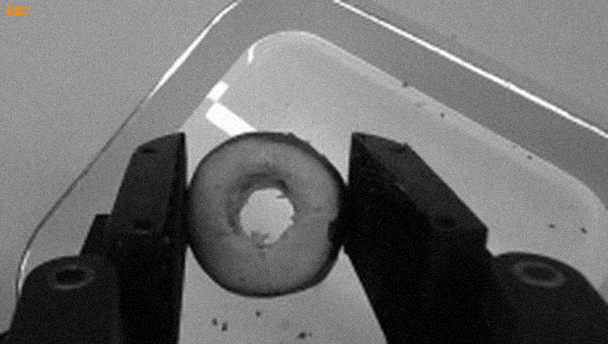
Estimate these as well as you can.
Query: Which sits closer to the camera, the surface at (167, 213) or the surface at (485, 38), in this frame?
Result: The surface at (167, 213).
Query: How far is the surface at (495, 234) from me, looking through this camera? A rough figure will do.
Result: Roughly 174mm.
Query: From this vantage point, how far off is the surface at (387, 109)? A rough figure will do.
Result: Roughly 193mm.
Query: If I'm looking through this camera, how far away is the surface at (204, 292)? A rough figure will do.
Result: Roughly 185mm.
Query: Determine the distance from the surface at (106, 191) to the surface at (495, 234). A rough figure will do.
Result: Roughly 127mm.
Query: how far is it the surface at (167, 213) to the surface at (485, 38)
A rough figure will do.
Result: Roughly 155mm.
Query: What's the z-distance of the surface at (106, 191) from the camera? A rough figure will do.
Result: Roughly 199mm.
